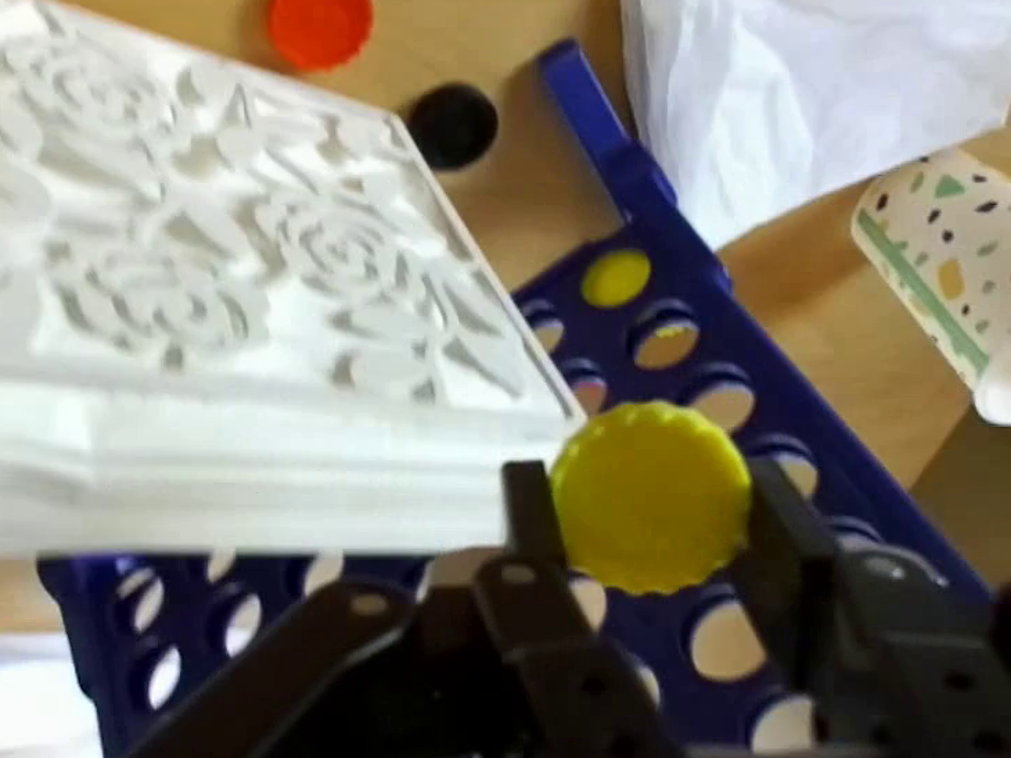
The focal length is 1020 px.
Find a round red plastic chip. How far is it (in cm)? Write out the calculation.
Location: (319, 17)
Edge pixels: (269, 17), (371, 17)
Apparent size = 371 − 269 = 102 px
Physical size ≈ 3.1 cm
Depth = focal length × physical size / apparent size = 1020 × 3.1 / 102 = 31.0 cm
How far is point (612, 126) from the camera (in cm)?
35.1
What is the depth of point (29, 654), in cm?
47.0
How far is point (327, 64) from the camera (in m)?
0.317
